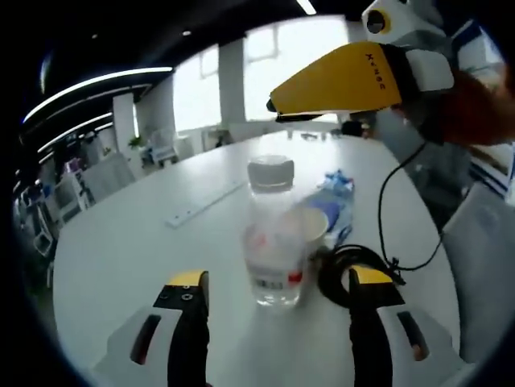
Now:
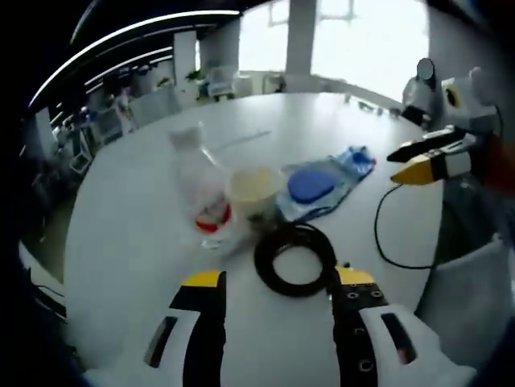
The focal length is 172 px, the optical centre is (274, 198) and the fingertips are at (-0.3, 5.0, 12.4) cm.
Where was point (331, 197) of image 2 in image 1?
[343, 218]
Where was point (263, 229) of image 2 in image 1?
[315, 266]
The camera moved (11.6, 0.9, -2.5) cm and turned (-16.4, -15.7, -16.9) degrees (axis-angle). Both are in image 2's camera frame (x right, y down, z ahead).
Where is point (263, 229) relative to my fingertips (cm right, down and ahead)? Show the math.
In image 1: (315, 266)
Lens distortion: small
Without the rotation = (315, 266) rotated by (16.4, 15.7, 16.9) degrees = (348, 233)
Shift in x = 348 − 263 = 85 px
Pixels from centre = 348 − 274 = 74 px
Depth = (focal length × move right − pixels from centre × move ahead) / shift = (172 × 11.6 − 74 × (-2.5)) / 85 = (1995.2 − (-185)) / 85 = 2180.2 / 85 = 25.6 cm
Right of the camera = (x − centre x) × depth / focal length = (263 − 274) × 25.6 / 172 = -1.6 cm
Down from the camera = (y − centre y) × depth / focal length = (229 − 198) × 25.6 / 172 = 4.6 cm
From the fingertips = (right, down, depth) − fingertips = (-1.6, 4.6, 25.6) − (-0.3, 5.0, 12.4) = (-1.3, -0.4, 13.2) cm
Would the fingertips close on that exact spot? no
